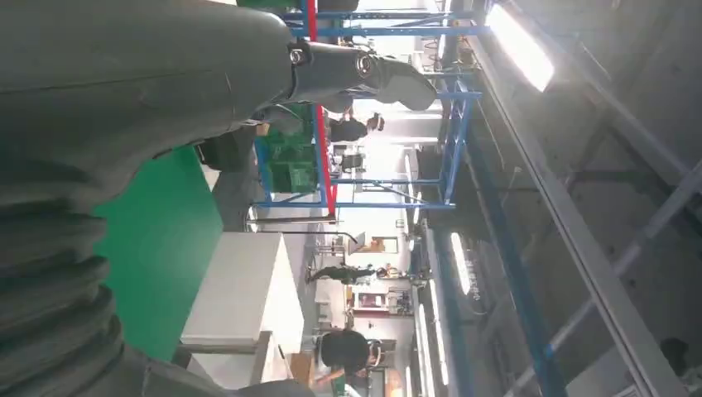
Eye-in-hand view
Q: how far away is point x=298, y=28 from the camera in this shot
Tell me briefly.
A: The distance from the camera to point x=298, y=28 is 87.3 inches.
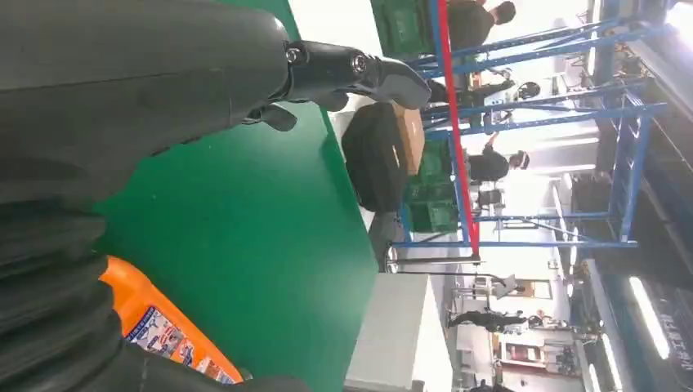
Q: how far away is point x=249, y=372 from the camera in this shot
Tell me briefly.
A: The distance from the camera to point x=249, y=372 is 19.3 inches.
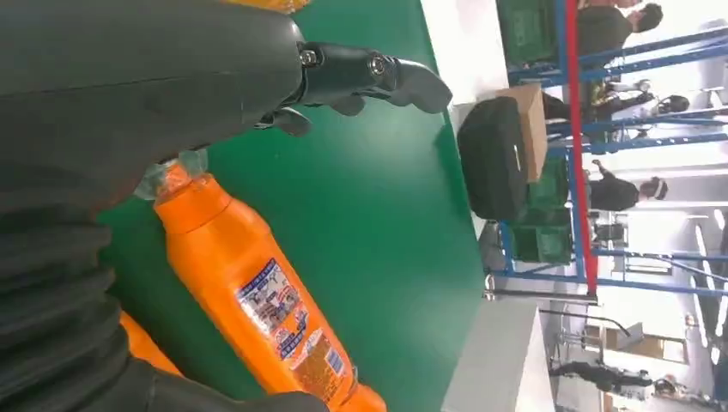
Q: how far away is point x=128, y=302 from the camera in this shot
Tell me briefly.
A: The distance from the camera to point x=128, y=302 is 10.5 inches.
